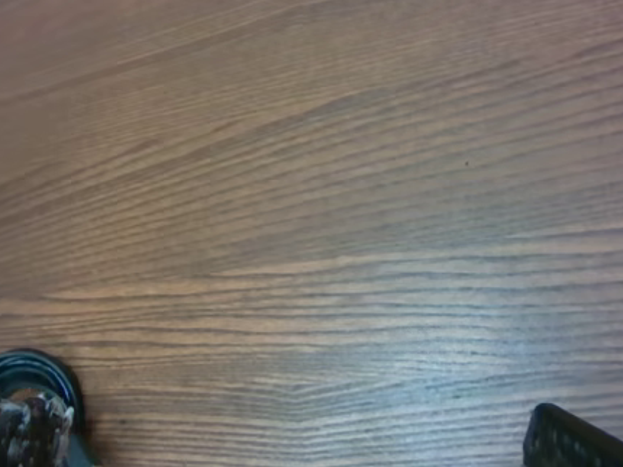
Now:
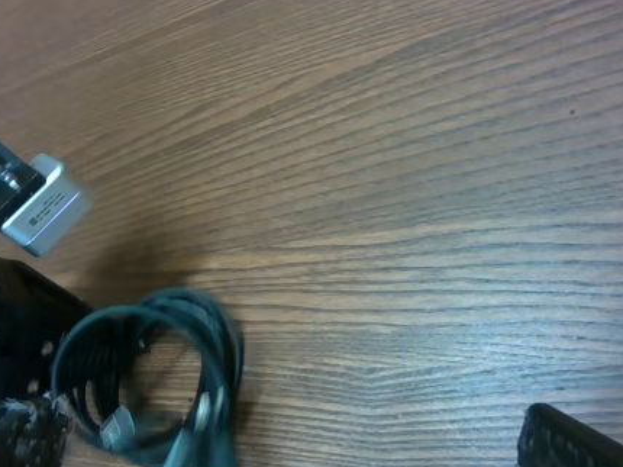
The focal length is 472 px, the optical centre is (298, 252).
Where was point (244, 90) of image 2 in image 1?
[186, 131]
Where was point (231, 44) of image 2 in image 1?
[175, 88]
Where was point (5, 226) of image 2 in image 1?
moved
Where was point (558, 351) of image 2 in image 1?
[455, 365]
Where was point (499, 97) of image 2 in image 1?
[409, 149]
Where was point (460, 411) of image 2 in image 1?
[374, 421]
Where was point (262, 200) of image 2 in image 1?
[200, 232]
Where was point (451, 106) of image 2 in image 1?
[369, 154]
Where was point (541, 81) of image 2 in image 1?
[442, 137]
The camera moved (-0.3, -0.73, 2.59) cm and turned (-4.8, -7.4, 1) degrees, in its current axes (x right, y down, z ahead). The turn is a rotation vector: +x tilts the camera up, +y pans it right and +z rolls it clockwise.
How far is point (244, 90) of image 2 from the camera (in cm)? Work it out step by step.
Match in image 1: (186, 131)
Lens distortion: small
Without the rotation = (186, 131) rotated by (4.8, 7.4, -1) degrees = (244, 93)
Parallax in y = 93 − 90 = 3 px, too small to triangulate
Estimated depth ≈ 33.7 cm
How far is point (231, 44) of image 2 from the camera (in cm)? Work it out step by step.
Match in image 1: (175, 88)
Lens distortion: small
Without the rotation = (175, 88) rotated by (4.8, 7.4, -1) degrees = (232, 49)
Parallax in y = 49 − 44 = 5 px, too small to triangulate
Estimated depth ≈ 35.9 cm
